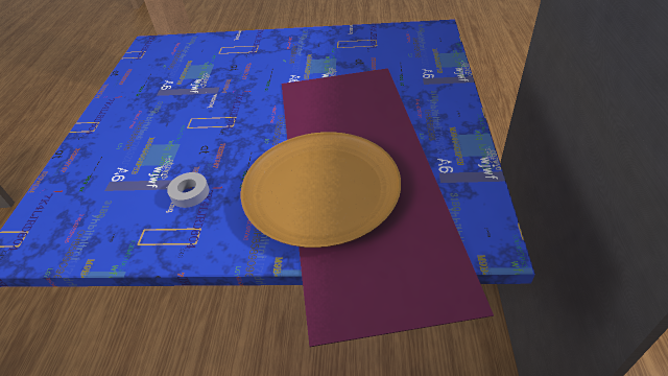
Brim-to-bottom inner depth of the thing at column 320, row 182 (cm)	1.5 centimeters
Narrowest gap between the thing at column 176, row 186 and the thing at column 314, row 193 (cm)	6.4 centimeters
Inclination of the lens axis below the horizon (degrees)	45°
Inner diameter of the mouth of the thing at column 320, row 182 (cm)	25.5 centimeters
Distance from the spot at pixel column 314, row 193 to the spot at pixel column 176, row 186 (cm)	23.6 centimeters
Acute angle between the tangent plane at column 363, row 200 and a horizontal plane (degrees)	0°
